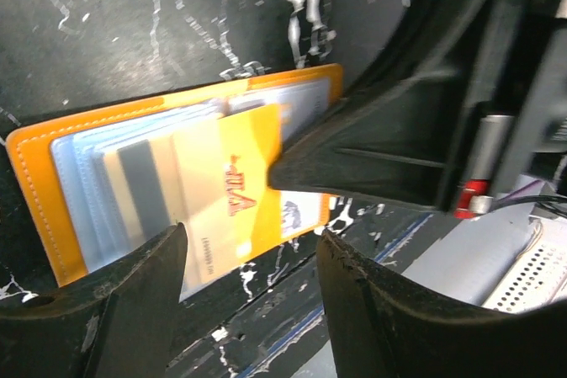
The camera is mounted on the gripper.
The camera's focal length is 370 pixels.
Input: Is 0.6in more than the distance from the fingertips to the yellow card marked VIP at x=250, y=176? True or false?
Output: False
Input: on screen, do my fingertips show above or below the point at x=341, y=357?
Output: Above
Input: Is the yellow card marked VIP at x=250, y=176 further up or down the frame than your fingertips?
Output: Up
